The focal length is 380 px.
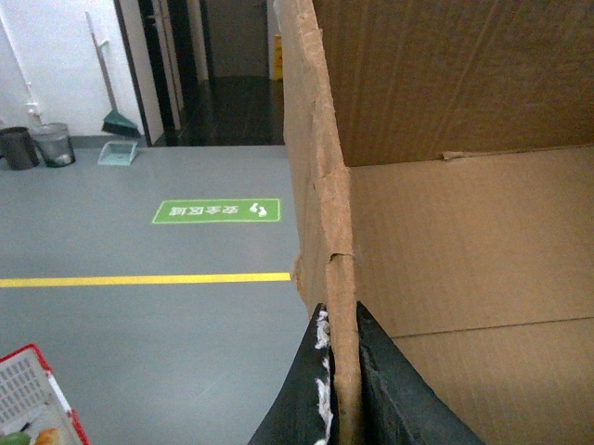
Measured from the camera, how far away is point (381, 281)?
28.2 centimetres

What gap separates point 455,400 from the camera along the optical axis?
0.24m

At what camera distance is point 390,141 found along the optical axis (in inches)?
12.11

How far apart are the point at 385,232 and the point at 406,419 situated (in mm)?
249

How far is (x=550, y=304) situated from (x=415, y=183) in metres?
0.14

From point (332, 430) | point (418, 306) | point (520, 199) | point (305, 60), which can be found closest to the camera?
point (332, 430)

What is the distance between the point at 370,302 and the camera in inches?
10.76

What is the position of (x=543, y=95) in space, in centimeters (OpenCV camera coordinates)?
(17.6, -10.1, 27.9)

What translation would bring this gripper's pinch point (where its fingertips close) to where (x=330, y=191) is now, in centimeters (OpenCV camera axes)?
(-0.3, -3.2, -0.9)

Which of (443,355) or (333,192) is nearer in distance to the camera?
(333,192)

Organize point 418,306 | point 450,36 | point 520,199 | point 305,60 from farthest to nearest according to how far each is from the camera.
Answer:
1. point 520,199
2. point 418,306
3. point 450,36
4. point 305,60

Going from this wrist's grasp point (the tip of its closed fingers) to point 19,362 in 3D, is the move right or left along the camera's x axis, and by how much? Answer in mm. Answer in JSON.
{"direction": "left", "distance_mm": 883}

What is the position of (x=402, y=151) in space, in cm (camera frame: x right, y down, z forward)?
(8.2, -6.8, 32.1)

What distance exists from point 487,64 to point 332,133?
20.7 centimetres

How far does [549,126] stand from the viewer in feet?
1.01

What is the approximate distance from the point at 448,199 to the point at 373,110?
4.10 inches

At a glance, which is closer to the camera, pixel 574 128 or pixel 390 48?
pixel 390 48

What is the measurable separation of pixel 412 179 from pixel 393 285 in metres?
0.10

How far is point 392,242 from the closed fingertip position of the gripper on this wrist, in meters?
0.21

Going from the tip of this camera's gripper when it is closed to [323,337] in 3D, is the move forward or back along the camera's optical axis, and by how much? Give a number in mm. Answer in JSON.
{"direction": "back", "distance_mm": 23}

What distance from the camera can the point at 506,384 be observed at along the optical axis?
24.6 cm

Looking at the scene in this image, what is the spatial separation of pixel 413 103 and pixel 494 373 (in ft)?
0.64

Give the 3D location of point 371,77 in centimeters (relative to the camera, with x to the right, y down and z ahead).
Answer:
(4.4, -10.3, 25.2)

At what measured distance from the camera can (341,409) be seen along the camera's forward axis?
72 millimetres

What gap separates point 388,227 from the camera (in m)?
0.31

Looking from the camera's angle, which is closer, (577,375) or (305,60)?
(305,60)

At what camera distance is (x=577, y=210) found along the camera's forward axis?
31.4 cm
